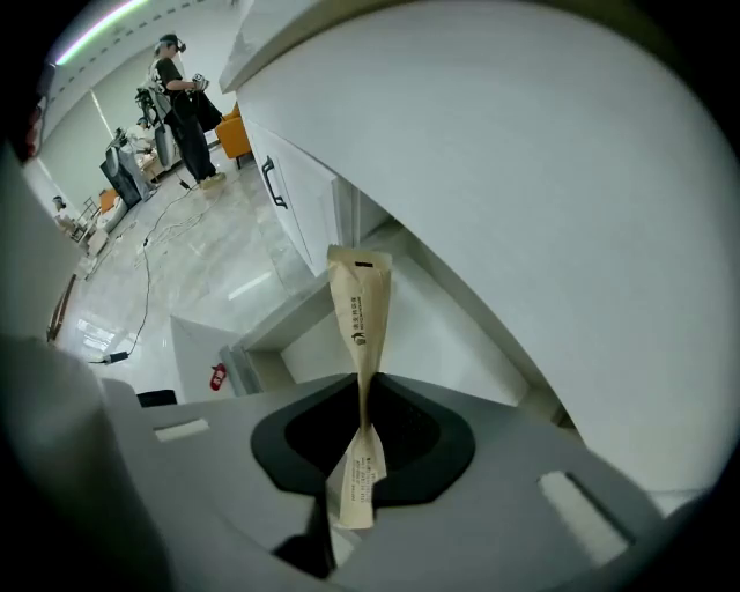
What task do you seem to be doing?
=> I seem to be moving a paper packet into or out of a drawer.
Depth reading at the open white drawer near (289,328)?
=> 16.2 centimeters.
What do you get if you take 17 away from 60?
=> Taking 17 away from 60 leaves 43.
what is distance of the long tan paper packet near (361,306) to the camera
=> 11.4 centimeters.
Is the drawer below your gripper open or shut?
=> It is open.
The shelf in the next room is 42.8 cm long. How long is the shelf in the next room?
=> The shelf in the next room is 42.8 cm long.
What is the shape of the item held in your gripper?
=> Long, narrow and flat, pinched in the middle.
